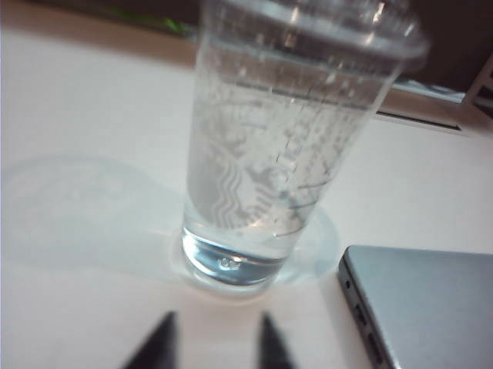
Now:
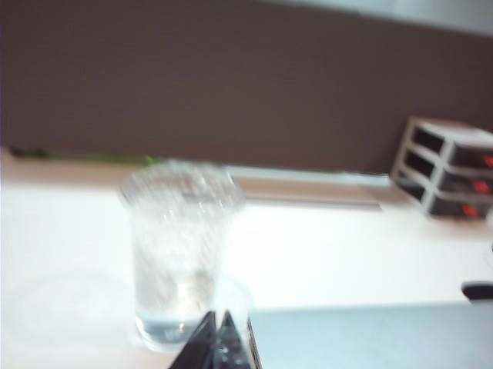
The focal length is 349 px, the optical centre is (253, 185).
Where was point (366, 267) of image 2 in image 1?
[465, 200]
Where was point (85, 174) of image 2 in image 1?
[91, 36]
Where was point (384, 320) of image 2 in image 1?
out of view
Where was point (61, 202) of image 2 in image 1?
[59, 64]
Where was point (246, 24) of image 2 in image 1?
out of view
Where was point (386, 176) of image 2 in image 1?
[462, 93]
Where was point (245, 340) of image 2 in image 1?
[339, 285]
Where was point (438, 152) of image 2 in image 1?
out of view
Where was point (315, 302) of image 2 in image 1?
[417, 239]
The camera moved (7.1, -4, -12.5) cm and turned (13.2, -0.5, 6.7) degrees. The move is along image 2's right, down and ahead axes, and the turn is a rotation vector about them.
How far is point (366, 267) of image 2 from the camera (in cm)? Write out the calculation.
Same point in image 1: (465, 200)
Lens distortion: small
With the camera's turn undone = (465, 200) rotated by (-13.2, 0.5, -6.7) degrees = (481, 256)
Disparity in x = 481 − 366 = 115 px
Pixels from centre = 481 − 253 = 228 px
Depth = (focal length × move right − pixels from centre × move ahead) / disparity = (349 × 7.1 − 228 × (-12.5)) / 115 = (2477.9 − (-2850)) / 115 = 5327.9 / 115 = 46.3 cm
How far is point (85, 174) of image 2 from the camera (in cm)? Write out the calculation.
Same point in image 1: (91, 36)
Lens distortion: small
With the camera's turn undone = (91, 36) rotated by (-13.2, 0.5, -6.7) degrees = (94, 142)
Disparity in y = 142 − 174 = -32 px
Pixels from centre = 142 − 185 = -43 px
Depth = (focal length × move down − pixels from centre × move ahead) / disparity = (349 × (-4) − (-43) × (-12.5)) / (-32) = (-1396 − 537.5) / (-32) = -1933.5 / (-32) = 60.4 cm
